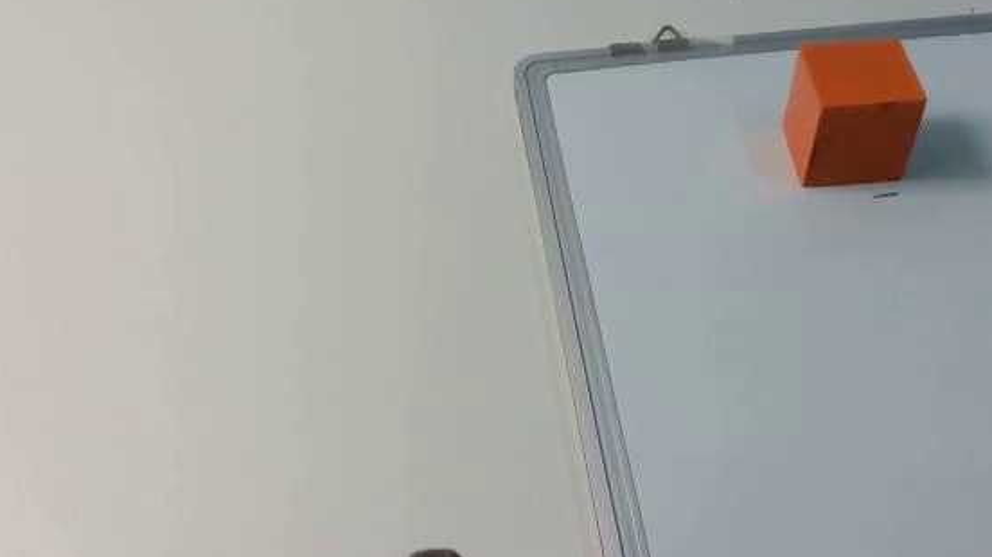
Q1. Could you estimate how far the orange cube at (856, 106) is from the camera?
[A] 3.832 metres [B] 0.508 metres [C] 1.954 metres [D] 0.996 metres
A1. [B]

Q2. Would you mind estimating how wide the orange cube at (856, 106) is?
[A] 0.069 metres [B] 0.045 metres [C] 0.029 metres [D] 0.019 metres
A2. [A]

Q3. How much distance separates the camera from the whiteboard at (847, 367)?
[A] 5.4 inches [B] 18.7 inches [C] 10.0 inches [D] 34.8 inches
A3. [B]

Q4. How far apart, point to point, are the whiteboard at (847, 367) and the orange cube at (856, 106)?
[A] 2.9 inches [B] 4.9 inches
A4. [B]

